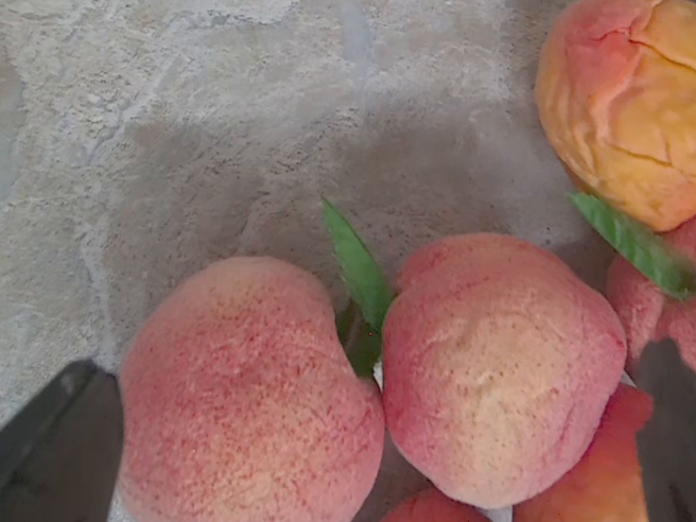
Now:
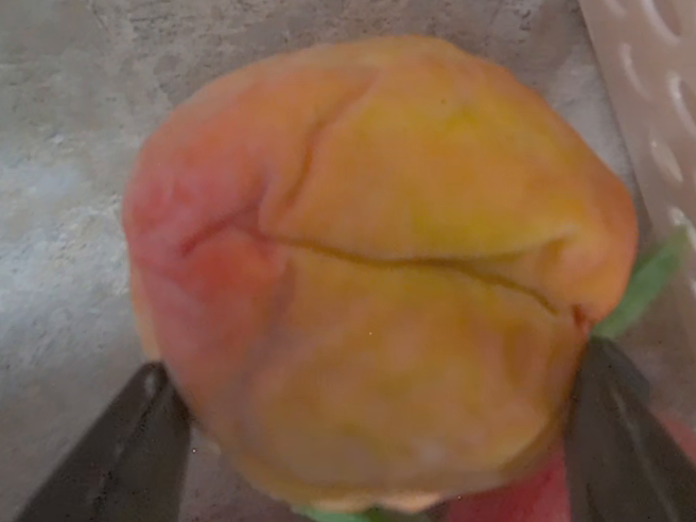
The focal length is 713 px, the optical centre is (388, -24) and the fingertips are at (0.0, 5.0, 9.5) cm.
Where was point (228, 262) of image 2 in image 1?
[619, 46]
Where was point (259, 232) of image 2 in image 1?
[631, 38]
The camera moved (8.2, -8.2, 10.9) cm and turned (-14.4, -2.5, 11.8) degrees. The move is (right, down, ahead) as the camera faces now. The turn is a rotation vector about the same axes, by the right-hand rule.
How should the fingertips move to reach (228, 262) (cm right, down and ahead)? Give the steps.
Same point in image 1: (619, 46)
Lens distortion: small
Corrected for the turn = (619, 46) rotated by (14.4, 2.5, -11.8) degrees = (649, -187)
Shift in y = -187 - 262 = -449 px
Pixels from centre = -187 - (-24) = -163 px
Depth = (focal length · move down - pixels from centre · move ahead) / shift = (713 · (-8.2) - (-163) · 10.9) / (-449) = (-5846.6 - (-1776.7)) / (-449) = -4069.9 / (-449) = 9.1 cm
Right of the camera ≈ -2.0 cm
Down from the camera ≈ 3.4 cm
From the fingertips = (right, down, depth) - fingertips = (-2.0, 3.4, 9.1) - (0.0, 5.0, 9.5) = (-2.0, -1.6, -0.4) cm
Between the fingers? maybe
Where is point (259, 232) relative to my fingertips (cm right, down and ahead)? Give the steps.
Same point in image 1: (631, 38)
Lens distortion: small
Corrected for the turn = (631, 38) rotated by (14.4, 2.5, -11.8) degrees = (660, -198)
Shift in y = -198 - 232 = -430 px
Pixels from centre = -198 - (-24) = -174 px
Depth = (focal length · move down - pixels from centre · move ahead) / shift = (713 · (-8.2) - (-174) · 10.9) / (-430) = (-5846.6 - (-1896.6)) / (-430) = -3950 / (-430) = 9.2 cm
Right of the camera ≈ -1.7 cm
Down from the camera ≈ 3.1 cm
From the fingertips = (right, down, depth) - fingertips = (-1.7, 3.1, 9.2) - (0.0, 5.0, 9.5) = (-1.7, -1.9, -0.3) cm
Between the fingers? no
